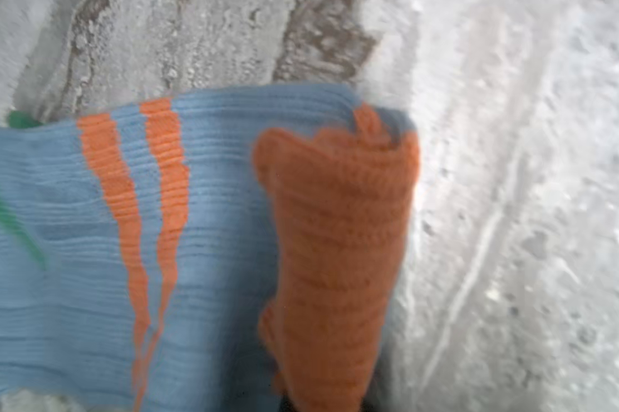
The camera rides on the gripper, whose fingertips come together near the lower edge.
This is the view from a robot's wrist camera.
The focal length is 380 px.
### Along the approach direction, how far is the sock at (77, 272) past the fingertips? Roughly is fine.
5 centimetres

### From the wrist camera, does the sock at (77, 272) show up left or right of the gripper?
left

